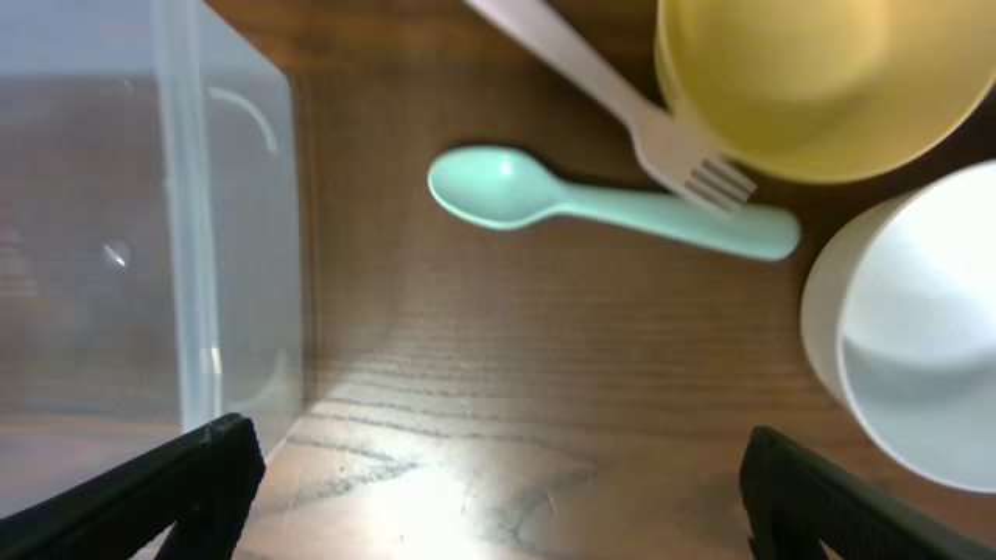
**How far should you strafe to line up with the cup @ (900, 285)? Answer in cm. Positive means right.**
17.8

**How far should you strafe to line up with the white utensil handle @ (585, 64)? Answer in cm. Use signs: + is right.**
3.9

**How far should you strafe to line up with the container @ (150, 255)? Answer in cm. Positive means right.**
-15.9

**How far should you strafe to line up with the fork @ (687, 165)? Answer in cm. Positive means right.**
8.2

**What's the along-axis gap between the gripper tips and the cup @ (900, 285)? Answer in cm.**
12.8

**In the wrist camera's image, what's the vertical gap between the fork @ (687, 165) and the gripper's pointing direction? Answer in cm. Count up as positive.**
2.6

**Is the pale green spoon @ (492, 185) less than 20 centimetres from where the fingers end? (Y/N)**
Y

**How much farther forward along the approach axis is the white utensil handle @ (585, 64) than the fingertips? Answer in cm.**
16.3

